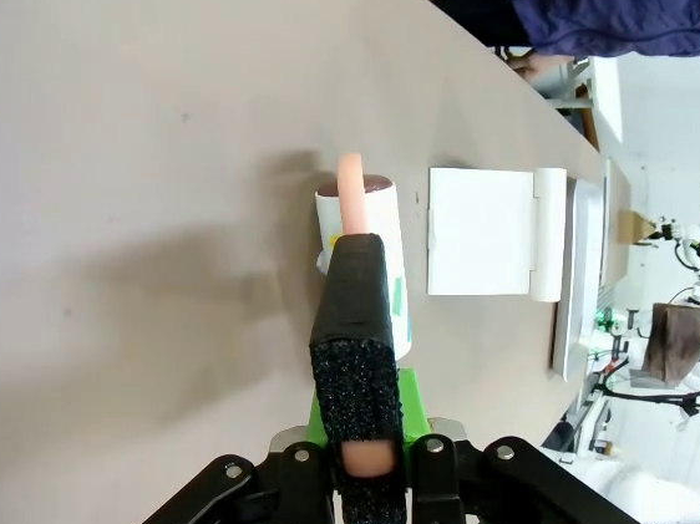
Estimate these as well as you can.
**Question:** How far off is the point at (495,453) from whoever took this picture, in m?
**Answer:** The point at (495,453) is at a depth of 0.100 m.

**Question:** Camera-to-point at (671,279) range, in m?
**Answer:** In this image, the depth of the point at (671,279) is roughly 3.040 m.

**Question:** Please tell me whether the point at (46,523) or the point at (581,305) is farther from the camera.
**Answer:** Between the point at (46,523) and the point at (581,305), the greater distance from the camera belongs to the point at (581,305).

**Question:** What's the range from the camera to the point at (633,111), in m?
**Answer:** Relative to the camera, the point at (633,111) sits at a depth of 3.407 m.

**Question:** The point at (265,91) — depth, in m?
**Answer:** The camera depth at the point at (265,91) is 0.220 m.

